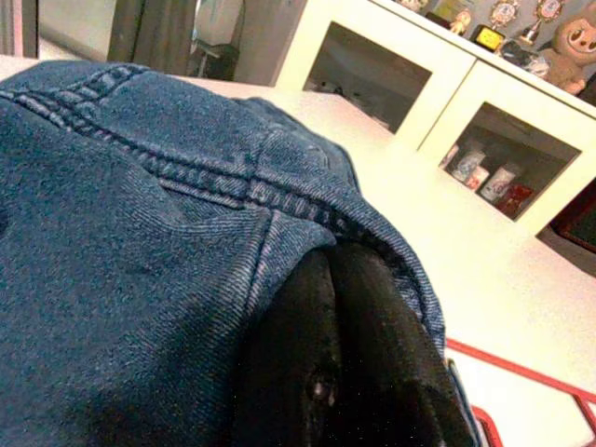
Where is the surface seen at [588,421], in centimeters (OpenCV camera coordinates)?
(20.8, 14.3, 26.3)

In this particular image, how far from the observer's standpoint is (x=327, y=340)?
61 millimetres

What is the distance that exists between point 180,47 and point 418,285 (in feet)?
4.24

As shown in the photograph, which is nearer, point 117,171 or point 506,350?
point 117,171

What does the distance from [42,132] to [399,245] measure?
0.10m

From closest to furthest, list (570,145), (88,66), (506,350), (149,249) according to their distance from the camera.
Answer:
(149,249)
(88,66)
(506,350)
(570,145)

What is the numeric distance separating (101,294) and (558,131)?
98.1 cm

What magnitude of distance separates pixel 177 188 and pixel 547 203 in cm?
100.9

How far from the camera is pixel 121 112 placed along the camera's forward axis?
4.56 inches

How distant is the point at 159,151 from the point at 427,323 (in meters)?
0.08

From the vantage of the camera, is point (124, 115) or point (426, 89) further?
point (426, 89)

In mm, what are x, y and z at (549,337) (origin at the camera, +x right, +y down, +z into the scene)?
(233, 107, 337)

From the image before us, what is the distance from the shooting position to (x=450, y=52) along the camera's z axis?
788 mm

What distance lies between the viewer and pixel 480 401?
23.3cm

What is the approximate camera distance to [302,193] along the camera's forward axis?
95mm

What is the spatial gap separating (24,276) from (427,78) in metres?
0.88

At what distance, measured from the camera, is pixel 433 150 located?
2.911ft

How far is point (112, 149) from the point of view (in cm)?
10.2

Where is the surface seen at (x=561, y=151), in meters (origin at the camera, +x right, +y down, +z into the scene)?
(0.610, -0.155, 0.846)

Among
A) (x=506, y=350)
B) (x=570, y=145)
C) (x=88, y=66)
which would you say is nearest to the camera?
(x=88, y=66)

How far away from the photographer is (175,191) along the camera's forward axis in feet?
0.33

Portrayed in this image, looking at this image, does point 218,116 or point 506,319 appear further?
point 506,319

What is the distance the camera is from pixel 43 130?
0.11 m
